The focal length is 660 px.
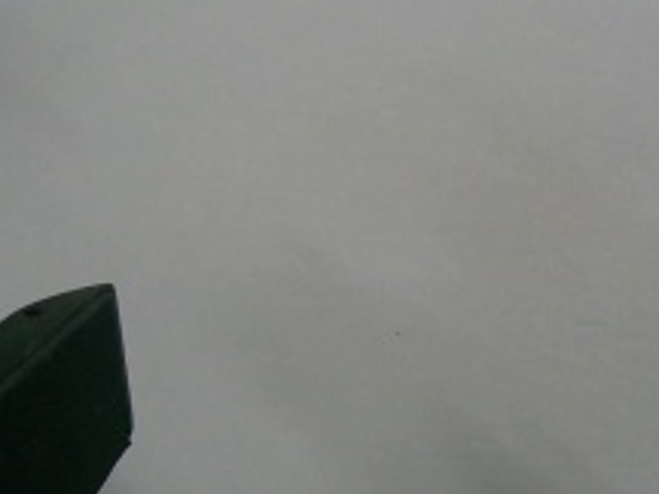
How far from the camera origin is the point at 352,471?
0.16m

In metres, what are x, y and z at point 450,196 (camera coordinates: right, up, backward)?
(0.036, 0.015, -0.196)

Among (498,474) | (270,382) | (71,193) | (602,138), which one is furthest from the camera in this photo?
(71,193)

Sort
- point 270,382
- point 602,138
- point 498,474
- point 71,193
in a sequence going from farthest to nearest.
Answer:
point 71,193 → point 602,138 → point 270,382 → point 498,474

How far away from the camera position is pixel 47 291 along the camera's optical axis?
202 mm

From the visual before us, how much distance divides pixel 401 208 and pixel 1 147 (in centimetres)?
13.8

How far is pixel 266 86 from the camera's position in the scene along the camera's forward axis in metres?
0.23

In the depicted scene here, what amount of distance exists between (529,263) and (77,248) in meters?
0.14

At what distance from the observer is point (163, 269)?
20.0cm

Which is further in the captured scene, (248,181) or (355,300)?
(248,181)

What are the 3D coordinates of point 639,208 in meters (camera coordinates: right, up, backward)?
(0.089, 0.011, -0.184)

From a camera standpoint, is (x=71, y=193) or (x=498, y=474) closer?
(x=498, y=474)

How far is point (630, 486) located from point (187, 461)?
0.11m

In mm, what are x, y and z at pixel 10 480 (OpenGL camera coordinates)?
(-32, -24, -68)

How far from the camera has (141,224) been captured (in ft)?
0.69

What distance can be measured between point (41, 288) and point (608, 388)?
6.43 inches

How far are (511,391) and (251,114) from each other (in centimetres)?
12.4

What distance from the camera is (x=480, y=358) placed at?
17.0cm

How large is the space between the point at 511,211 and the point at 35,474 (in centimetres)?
14.9

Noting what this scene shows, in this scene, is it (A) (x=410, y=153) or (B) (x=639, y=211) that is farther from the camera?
(A) (x=410, y=153)

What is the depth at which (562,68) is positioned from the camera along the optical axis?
21.3cm

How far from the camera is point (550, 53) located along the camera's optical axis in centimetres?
21.8

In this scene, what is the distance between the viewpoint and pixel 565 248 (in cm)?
18.1
